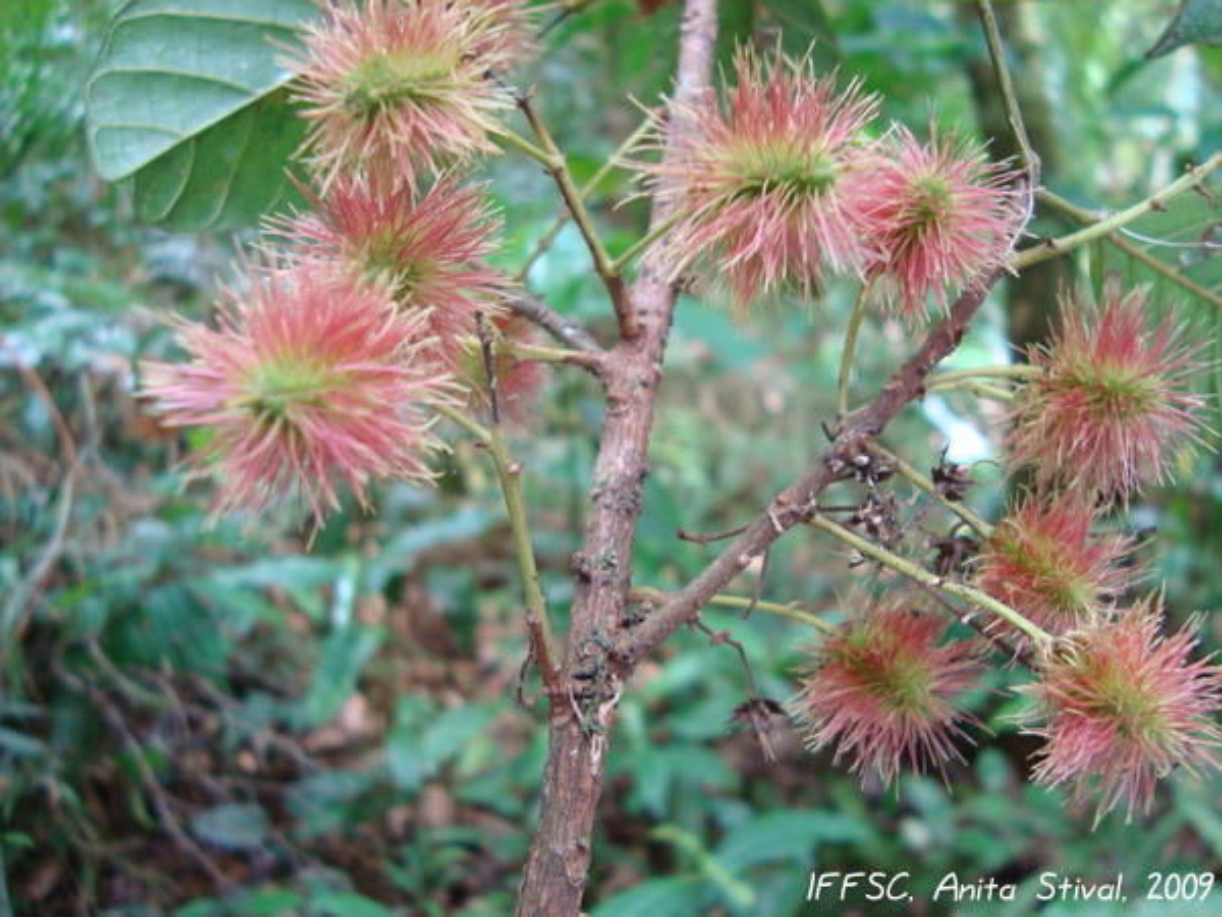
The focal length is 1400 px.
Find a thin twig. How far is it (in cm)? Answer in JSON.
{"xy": [579, 217], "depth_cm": 19.6}
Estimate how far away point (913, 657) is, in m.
0.212
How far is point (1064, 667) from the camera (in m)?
0.199
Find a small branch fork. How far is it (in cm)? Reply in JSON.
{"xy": [811, 481], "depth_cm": 19.9}
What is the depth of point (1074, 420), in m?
0.206
